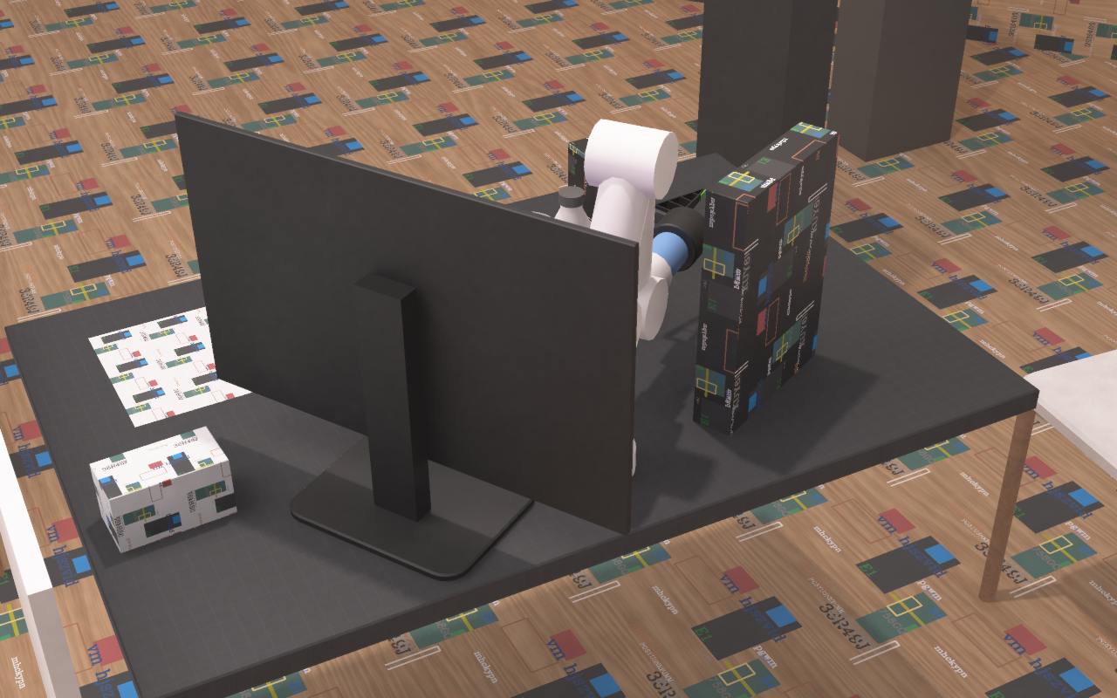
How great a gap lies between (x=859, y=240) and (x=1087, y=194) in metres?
0.679

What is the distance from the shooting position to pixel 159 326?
1.840m

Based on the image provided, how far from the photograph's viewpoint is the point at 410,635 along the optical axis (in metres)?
2.502

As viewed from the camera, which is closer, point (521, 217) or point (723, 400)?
point (521, 217)

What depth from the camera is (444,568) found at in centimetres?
145.4

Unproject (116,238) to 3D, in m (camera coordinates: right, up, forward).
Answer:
(-1.098, 0.274, 3.645)

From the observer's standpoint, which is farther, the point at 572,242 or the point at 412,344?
the point at 412,344

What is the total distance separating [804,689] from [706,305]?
1.044 m

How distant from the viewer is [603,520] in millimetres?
1403

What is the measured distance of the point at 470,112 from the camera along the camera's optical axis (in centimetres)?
425.5

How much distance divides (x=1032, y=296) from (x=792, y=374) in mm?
1859

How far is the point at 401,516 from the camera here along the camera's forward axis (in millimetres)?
1520

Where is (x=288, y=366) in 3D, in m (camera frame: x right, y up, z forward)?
(-0.284, -0.018, 1.540)

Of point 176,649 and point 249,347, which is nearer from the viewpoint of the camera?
point 176,649

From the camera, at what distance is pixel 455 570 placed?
1.452 m

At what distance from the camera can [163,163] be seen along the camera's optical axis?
3.988 m

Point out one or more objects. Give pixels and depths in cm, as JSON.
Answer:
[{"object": "box", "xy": [163, 489], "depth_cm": 147.7}]

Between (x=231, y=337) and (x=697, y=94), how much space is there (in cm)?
298.0
